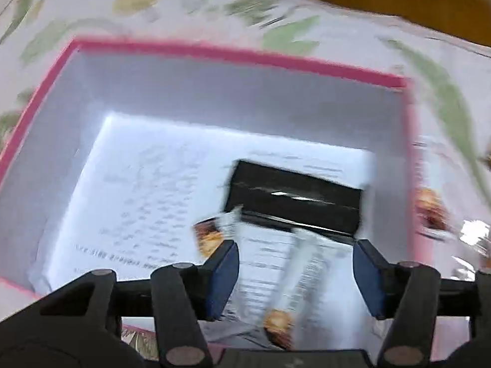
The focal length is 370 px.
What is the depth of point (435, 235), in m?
0.324
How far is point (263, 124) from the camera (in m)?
0.345
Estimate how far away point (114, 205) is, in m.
0.310
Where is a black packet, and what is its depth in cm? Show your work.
Position in the image: (277, 198)
Edges: (228, 187), (360, 217)
Size in the image = sqrt((360 - 228)^2 + (217 - 187)^2) = 135 px
Real size: about 11.7 cm
Distance from the camera = focal length * real size / size in the image = 370 * 11.7 / 135 = 32.1 cm
